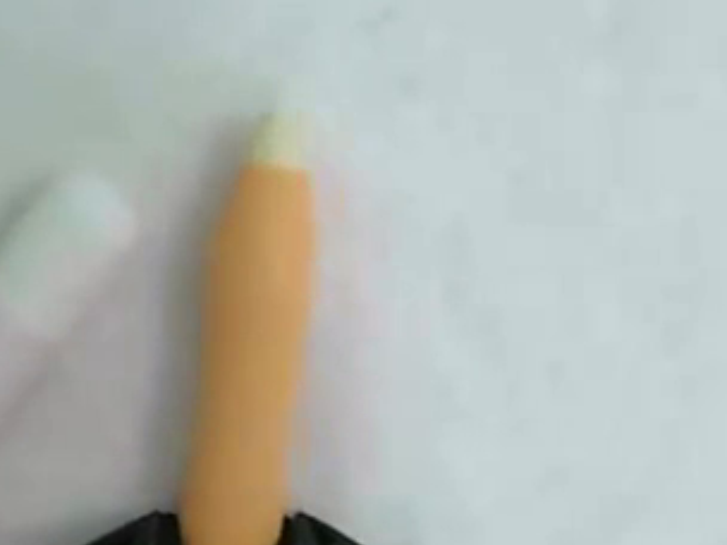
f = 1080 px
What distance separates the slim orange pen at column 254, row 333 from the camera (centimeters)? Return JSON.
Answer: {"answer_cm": 12.1}
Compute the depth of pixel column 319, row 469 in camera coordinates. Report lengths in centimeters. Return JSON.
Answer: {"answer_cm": 12.5}
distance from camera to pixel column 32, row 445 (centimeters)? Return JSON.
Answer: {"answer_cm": 12.2}
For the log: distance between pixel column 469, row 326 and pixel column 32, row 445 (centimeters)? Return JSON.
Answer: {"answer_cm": 5.3}
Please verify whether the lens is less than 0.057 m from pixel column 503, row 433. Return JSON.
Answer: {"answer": false}
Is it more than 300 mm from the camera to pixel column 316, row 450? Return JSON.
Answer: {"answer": false}
